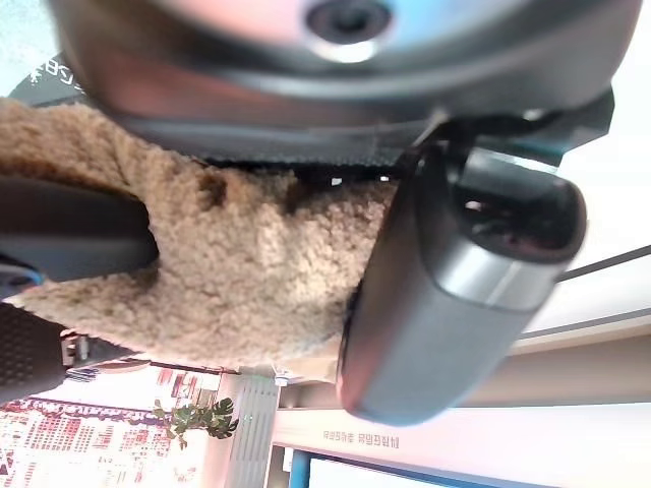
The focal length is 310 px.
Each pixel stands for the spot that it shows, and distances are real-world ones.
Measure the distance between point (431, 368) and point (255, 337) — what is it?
52mm

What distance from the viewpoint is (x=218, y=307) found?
0.091 m

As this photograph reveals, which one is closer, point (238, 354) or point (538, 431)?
point (238, 354)

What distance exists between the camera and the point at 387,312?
7.6 centimetres

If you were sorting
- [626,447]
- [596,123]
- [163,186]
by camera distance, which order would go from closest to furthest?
[596,123], [163,186], [626,447]

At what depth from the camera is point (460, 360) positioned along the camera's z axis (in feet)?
0.245

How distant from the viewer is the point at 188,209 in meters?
0.079

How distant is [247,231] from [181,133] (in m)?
0.031

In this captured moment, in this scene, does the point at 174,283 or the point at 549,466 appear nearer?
the point at 174,283

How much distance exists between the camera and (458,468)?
1370 millimetres

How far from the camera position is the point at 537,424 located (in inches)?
47.26

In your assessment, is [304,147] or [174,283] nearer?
[304,147]

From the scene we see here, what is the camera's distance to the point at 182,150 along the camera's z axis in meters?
0.061

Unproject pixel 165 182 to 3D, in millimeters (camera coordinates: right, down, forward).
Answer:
(-44, -19, 79)

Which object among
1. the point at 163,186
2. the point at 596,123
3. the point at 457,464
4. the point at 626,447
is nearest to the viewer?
the point at 596,123

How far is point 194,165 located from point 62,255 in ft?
0.119

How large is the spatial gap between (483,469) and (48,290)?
1637 mm

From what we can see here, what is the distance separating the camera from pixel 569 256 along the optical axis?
5.7 cm

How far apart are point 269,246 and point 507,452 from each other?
1569mm

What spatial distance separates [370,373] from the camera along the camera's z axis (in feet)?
0.299

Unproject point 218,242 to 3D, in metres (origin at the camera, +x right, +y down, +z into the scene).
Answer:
(-0.032, -0.004, 0.082)

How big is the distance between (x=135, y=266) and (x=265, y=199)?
43mm

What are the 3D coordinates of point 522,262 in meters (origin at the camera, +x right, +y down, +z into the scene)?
(0.032, 0.001, 0.054)
